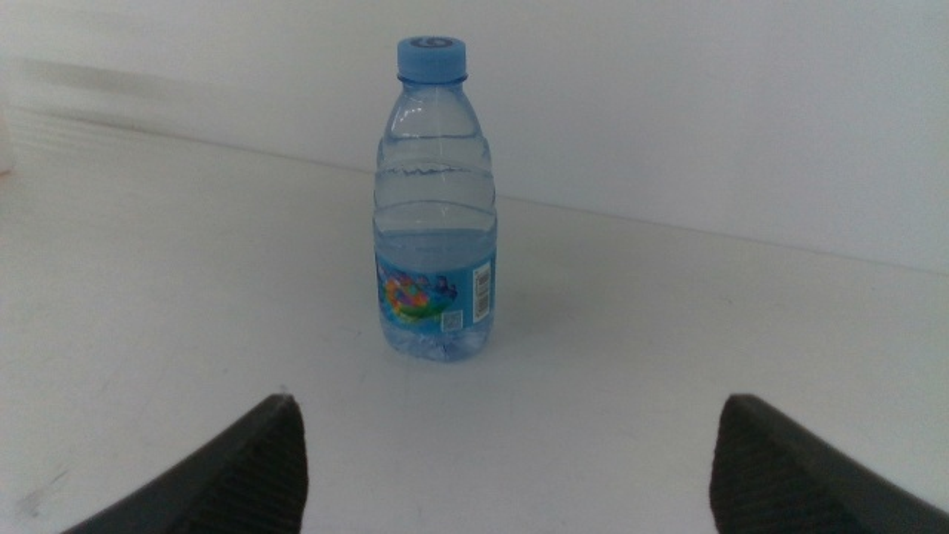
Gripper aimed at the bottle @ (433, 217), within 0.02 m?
no
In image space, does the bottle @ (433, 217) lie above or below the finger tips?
above
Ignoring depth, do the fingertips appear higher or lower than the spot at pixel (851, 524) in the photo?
higher
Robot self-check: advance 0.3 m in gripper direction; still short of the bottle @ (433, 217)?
no
